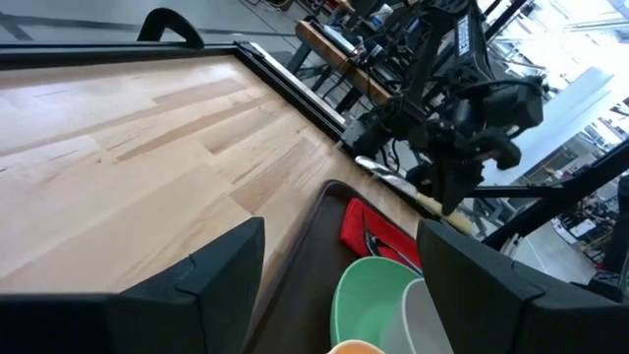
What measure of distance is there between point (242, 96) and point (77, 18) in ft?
7.224

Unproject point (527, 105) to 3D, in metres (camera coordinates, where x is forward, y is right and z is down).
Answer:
(0.441, 0.295, -0.104)

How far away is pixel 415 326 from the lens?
37.6 cm

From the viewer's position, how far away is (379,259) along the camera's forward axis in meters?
0.408

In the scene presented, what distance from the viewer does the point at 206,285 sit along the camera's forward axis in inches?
2.49

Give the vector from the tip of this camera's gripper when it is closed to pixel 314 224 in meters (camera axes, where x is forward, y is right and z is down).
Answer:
(0.331, -0.014, 0.043)

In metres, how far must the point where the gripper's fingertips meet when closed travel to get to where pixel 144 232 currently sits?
0.238

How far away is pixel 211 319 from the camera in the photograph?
66 mm

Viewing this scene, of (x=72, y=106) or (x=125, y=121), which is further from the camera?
(x=125, y=121)

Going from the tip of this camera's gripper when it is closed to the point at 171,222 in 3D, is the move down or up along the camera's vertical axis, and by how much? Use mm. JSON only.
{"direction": "down", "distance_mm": 22}

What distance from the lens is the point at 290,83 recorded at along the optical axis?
745 mm

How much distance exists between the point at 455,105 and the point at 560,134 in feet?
16.084

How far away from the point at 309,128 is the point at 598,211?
5.735 metres

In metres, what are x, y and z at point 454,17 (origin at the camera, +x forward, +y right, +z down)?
(0.640, 0.280, -0.330)

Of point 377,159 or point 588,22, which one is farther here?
point 588,22

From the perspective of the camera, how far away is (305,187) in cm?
50.4

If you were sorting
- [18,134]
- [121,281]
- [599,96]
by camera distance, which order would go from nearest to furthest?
[121,281]
[18,134]
[599,96]

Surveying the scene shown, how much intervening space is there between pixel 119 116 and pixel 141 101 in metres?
0.049

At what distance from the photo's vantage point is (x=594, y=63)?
14.306 ft

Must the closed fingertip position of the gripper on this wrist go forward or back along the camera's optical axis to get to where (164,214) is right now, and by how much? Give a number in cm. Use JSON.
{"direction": "forward", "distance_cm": 19.8}

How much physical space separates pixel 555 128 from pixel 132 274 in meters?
5.336

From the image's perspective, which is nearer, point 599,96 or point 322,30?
point 322,30

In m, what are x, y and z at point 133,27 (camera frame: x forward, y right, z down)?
(2.377, -1.383, -1.153)

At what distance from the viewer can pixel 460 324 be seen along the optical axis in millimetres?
81

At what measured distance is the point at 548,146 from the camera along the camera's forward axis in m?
4.400

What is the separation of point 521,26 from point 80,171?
5.871 meters

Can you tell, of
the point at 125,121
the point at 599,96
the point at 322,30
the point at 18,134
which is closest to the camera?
the point at 18,134
